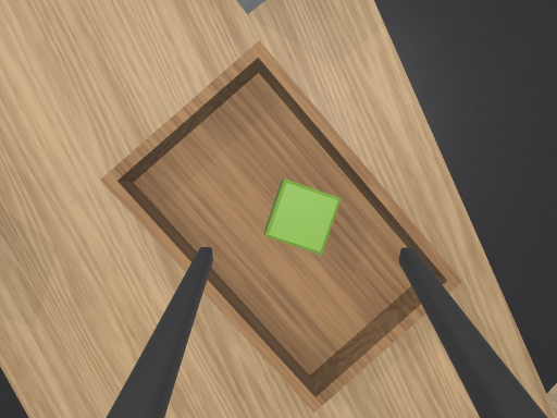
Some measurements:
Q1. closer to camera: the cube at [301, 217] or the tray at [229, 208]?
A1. the cube

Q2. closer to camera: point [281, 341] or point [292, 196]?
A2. point [292, 196]

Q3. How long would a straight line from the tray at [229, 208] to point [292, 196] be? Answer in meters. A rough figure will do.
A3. 0.04 m

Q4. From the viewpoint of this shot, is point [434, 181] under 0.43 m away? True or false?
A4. true

